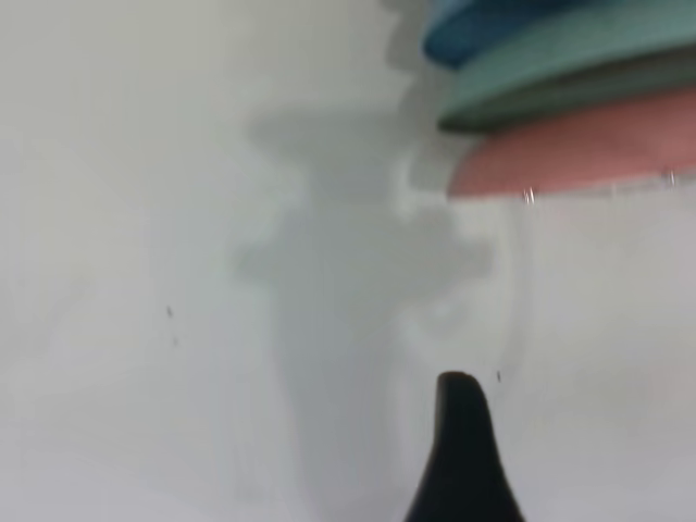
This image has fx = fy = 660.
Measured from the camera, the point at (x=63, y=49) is 0.416 m away.
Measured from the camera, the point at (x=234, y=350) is 0.437 m away.
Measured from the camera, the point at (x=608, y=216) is 0.415 m away.
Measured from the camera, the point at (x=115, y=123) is 0.421 m away.
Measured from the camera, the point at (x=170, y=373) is 0.441 m away.
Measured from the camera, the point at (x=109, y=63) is 0.416 m away.
